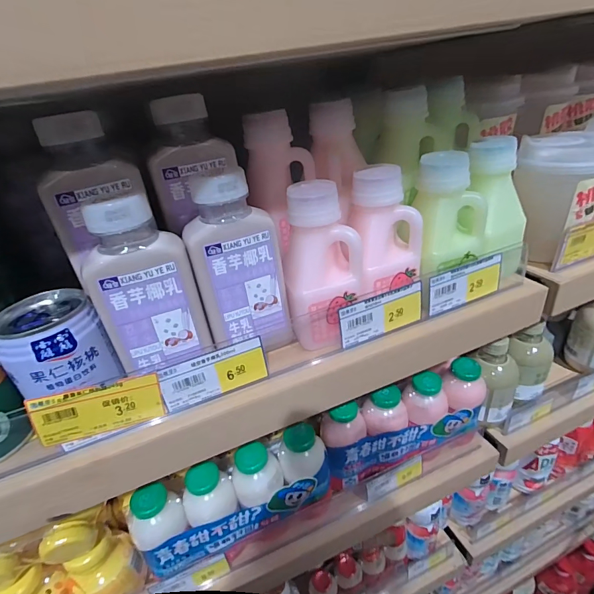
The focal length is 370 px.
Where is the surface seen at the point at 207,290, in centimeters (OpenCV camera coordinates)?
(-6.7, -0.5, 27.6)

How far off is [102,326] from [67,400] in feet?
0.168

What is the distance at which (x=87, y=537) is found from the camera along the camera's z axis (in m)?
0.326

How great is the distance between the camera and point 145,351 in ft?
0.869

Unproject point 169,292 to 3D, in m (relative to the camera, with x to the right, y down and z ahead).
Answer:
(-0.088, -0.003, 0.254)

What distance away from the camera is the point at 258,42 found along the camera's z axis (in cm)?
19.1

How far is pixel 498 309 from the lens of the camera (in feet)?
1.171

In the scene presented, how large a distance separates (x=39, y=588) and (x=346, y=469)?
318 mm

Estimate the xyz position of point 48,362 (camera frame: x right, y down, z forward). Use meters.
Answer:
(-0.154, 0.041, 0.225)

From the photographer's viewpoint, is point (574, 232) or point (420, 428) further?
point (420, 428)

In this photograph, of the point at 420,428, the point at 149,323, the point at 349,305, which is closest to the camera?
the point at 149,323

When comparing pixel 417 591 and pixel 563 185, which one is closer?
pixel 563 185

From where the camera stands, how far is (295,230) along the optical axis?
0.953 feet

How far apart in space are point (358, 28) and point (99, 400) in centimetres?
27.1

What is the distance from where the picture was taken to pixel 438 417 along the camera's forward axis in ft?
1.445

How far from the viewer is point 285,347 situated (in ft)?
1.064

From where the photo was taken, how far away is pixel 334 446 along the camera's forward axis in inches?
16.32

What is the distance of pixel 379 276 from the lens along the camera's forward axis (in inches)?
12.32

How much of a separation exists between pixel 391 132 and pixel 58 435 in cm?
37.0

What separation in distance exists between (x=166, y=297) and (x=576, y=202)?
0.377 m

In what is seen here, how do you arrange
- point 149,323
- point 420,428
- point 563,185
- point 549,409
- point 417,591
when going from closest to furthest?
point 149,323, point 563,185, point 420,428, point 549,409, point 417,591

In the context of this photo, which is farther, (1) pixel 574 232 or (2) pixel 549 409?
(2) pixel 549 409

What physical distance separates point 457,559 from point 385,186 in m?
0.685
